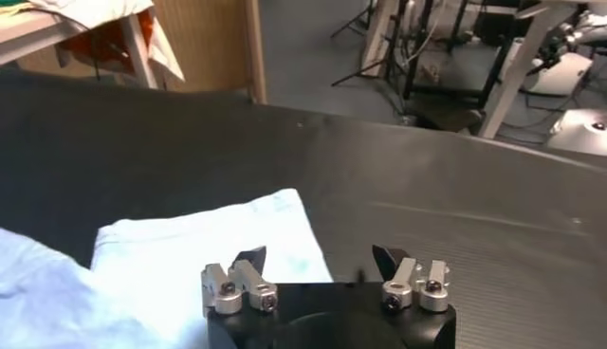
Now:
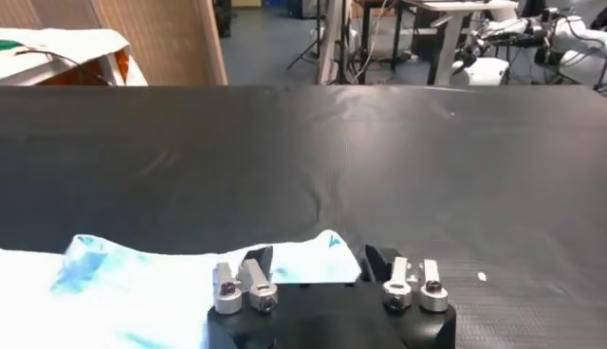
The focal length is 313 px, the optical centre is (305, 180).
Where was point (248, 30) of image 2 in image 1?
out of view
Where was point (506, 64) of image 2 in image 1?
[589, 62]
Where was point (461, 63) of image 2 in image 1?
[540, 61]
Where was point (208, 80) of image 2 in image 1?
[244, 46]
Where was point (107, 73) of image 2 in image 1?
[128, 37]
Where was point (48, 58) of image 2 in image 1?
[55, 20]
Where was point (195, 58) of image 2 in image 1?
[232, 20]
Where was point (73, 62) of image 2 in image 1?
[83, 26]
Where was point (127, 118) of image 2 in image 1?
[105, 150]
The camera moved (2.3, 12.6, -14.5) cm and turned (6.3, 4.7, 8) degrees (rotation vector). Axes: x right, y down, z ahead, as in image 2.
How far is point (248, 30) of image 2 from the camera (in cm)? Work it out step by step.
In image 1: out of view, so can't triangulate
Depth ≈ 469.9 cm
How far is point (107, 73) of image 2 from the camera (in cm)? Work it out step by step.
In image 1: (128, 37)
Lens distortion: small
With the camera's turn undone = (128, 37) rotated by (-6.3, -4.7, -8) degrees = (84, 98)
Parallax in y = 98 - 73 = 25 px
Pixels from centre = 98 - 180 = -82 px
Depth = (focal length · move down - pixels from centre · move ahead) / parallax = (313 · 12.6 - (-82) · (-14.5)) / 25 = (3943.8 - 1189) / 25 = 2754.8 / 25 = 110.2 cm
